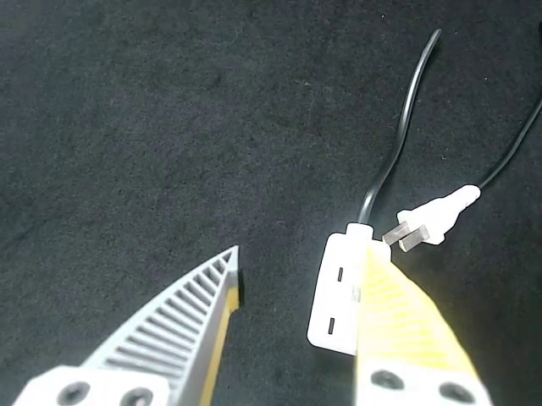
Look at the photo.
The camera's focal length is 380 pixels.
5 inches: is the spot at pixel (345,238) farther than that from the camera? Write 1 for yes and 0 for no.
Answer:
1
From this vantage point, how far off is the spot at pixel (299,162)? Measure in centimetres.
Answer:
20.1 centimetres
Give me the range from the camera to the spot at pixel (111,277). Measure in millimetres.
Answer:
185 millimetres
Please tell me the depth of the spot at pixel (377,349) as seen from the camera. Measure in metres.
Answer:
0.087 metres
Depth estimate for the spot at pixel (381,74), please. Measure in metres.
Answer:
0.218 metres
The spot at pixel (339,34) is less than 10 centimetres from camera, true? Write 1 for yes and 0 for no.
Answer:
0
